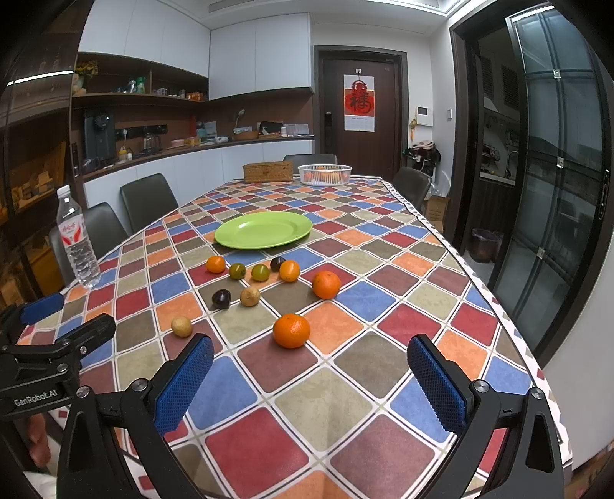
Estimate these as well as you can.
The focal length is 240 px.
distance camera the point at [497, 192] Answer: The camera is 1643 mm from the point at [497, 192].
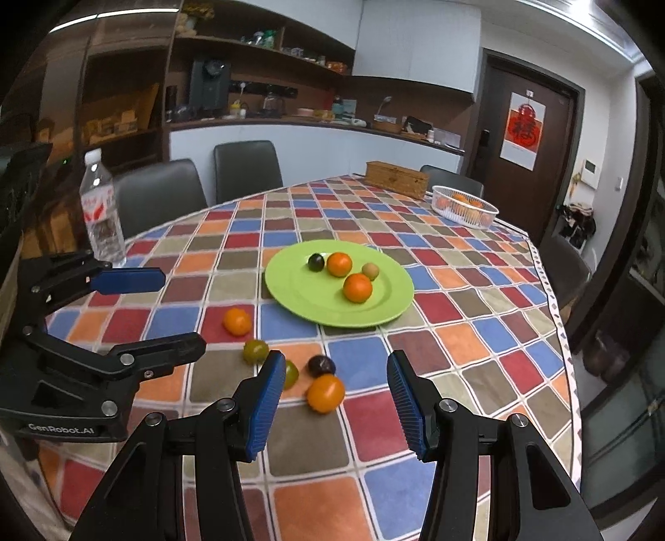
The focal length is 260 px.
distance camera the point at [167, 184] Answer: The camera is 746 mm from the point at [167, 184].
